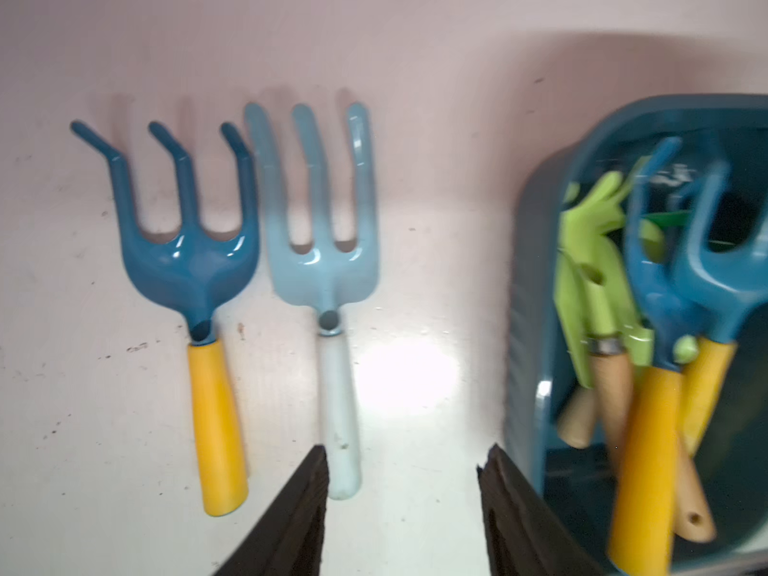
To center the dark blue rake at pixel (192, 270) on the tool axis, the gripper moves 12 cm left and 1 cm up.
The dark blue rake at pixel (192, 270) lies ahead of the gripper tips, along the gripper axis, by 10 cm.
